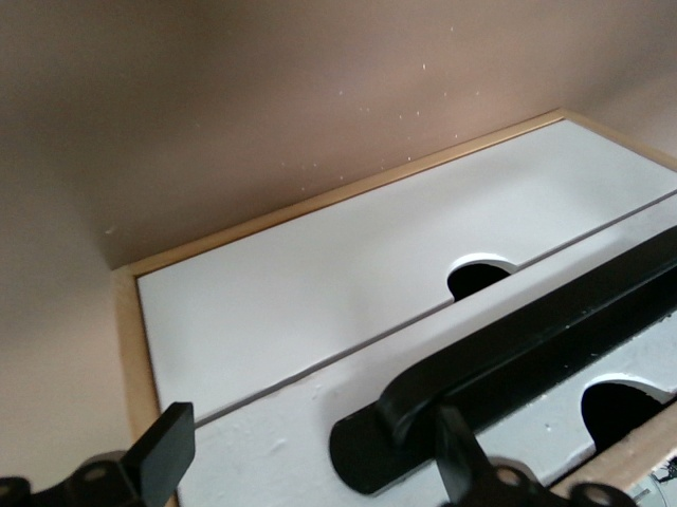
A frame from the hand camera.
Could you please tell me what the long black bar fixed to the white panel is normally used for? It is normally gripped by hand to pull or move the panel it is attached to.
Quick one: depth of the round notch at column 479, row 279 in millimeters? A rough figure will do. about 226 mm
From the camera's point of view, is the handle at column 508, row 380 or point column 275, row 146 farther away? point column 275, row 146
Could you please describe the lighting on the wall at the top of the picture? Rather dim and uneven, with shadows
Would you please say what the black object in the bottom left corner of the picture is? It appears to be one of the fingers of the gripper that the camera is mounted on.
